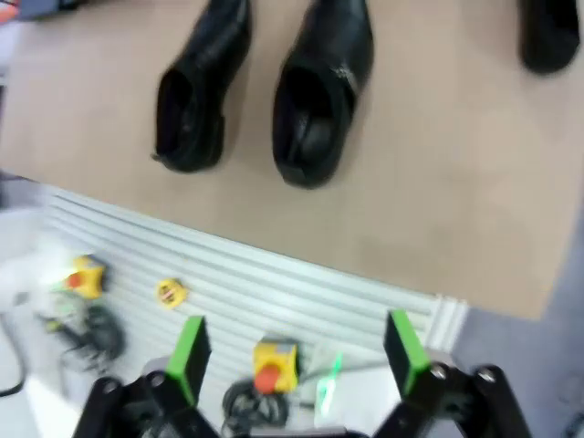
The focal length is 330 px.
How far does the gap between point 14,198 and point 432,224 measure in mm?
2799

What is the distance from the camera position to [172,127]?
365 mm

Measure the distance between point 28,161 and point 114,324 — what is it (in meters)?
0.437

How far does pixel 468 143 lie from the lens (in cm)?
35.0

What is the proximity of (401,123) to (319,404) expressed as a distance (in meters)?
0.497

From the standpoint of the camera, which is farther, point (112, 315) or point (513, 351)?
point (513, 351)

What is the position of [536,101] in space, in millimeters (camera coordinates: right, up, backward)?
(308, 155, -313)

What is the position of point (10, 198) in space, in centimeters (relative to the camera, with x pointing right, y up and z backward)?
(-223.6, 21.9, -196.5)

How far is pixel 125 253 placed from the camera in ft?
2.235

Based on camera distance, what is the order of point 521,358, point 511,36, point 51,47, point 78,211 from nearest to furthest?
point 511,36 → point 51,47 → point 78,211 → point 521,358

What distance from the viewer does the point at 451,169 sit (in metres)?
0.361

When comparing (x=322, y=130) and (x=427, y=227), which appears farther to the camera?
(x=427, y=227)

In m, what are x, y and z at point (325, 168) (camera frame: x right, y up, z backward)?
(0.035, 0.058, -0.329)

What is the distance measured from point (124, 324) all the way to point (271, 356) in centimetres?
40.6

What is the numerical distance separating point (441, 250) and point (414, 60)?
23.5cm

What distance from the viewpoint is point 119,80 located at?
465 millimetres

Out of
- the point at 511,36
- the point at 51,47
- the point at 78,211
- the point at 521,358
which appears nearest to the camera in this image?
the point at 511,36

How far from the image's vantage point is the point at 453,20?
0.324m

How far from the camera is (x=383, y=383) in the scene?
1.688ft

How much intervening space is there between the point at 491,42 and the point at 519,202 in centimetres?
20.5

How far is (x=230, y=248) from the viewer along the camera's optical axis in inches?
23.80

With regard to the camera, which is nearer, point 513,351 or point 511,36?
point 511,36

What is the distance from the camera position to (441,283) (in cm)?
38.5
